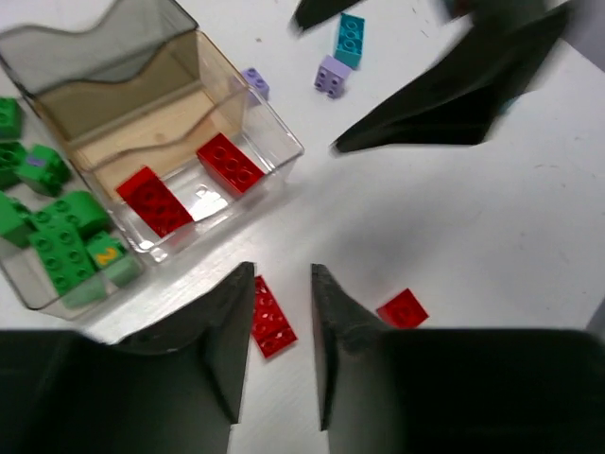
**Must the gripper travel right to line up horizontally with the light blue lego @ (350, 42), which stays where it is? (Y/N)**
Y.

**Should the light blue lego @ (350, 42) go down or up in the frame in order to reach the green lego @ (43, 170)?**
Down.

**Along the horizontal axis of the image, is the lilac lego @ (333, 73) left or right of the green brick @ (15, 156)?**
Right.

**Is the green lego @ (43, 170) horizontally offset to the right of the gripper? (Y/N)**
N.

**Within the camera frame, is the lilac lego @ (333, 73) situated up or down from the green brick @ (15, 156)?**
Up.

